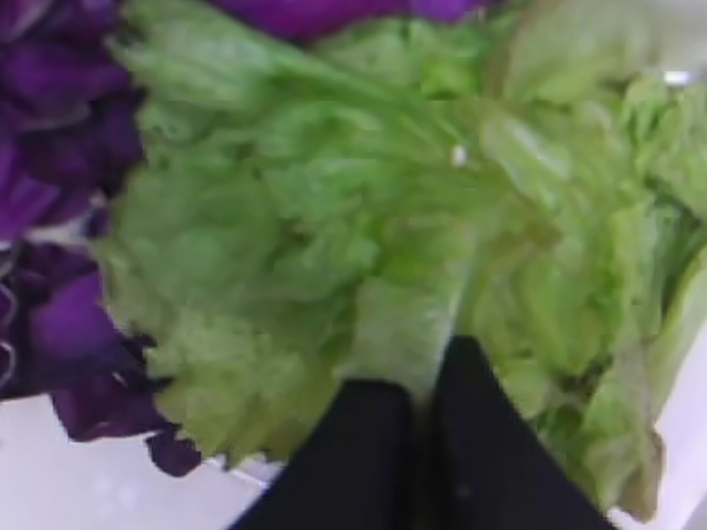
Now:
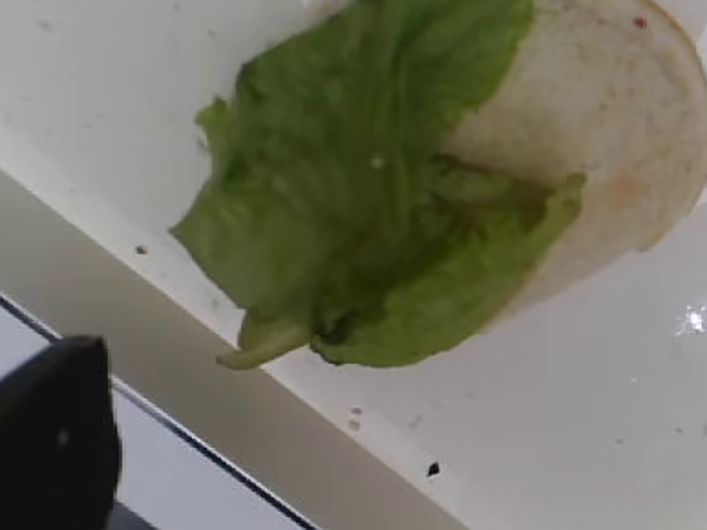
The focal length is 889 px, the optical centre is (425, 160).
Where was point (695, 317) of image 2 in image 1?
out of view
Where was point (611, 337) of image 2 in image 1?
out of view
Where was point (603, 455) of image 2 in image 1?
out of view
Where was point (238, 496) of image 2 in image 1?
out of view
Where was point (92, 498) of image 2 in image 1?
on the gripper
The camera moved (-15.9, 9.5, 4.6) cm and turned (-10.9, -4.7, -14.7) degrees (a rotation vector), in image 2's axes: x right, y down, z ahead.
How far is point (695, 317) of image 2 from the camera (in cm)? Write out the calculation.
Match in image 1: out of view, so can't triangulate
Depth by eye ≈ 21.1 cm
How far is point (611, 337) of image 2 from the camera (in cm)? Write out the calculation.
Match in image 1: out of view, so can't triangulate
Depth by eye ≈ 21.5 cm
